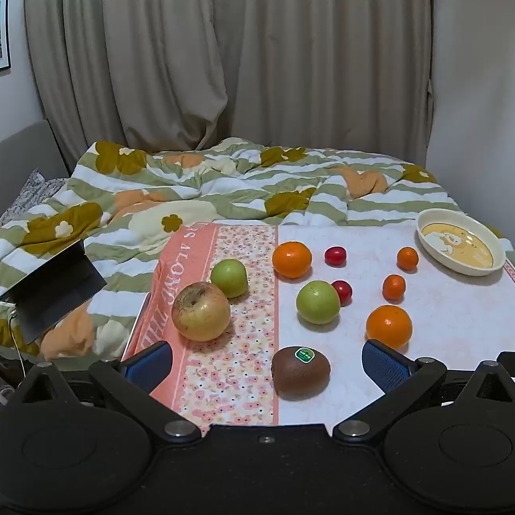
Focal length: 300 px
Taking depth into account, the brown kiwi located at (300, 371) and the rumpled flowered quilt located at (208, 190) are 91.8 cm apart.
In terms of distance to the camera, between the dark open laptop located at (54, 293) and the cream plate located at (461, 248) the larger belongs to the dark open laptop.
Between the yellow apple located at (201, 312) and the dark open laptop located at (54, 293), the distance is 64.5 cm.
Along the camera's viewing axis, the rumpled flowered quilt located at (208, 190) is 106.4 cm out.
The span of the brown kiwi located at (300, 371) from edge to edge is 6.2 cm.
